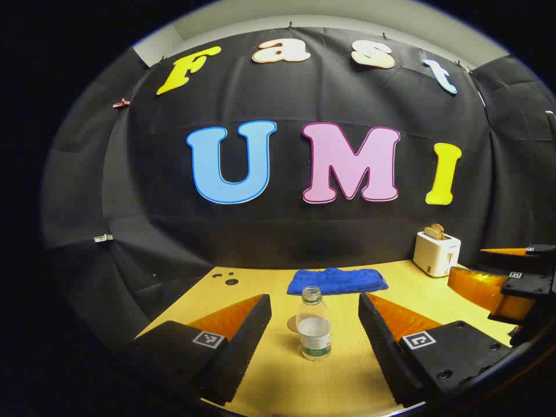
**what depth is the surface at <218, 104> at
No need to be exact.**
0.55 meters, roughly.

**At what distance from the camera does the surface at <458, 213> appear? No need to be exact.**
Approximately 0.49 meters.

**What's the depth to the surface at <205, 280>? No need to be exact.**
Close to 0.66 meters.

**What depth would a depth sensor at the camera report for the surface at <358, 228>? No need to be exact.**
Looks like 0.61 meters.

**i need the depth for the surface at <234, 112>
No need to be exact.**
About 0.56 meters.

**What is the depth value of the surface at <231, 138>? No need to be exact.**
0.58 meters or so.

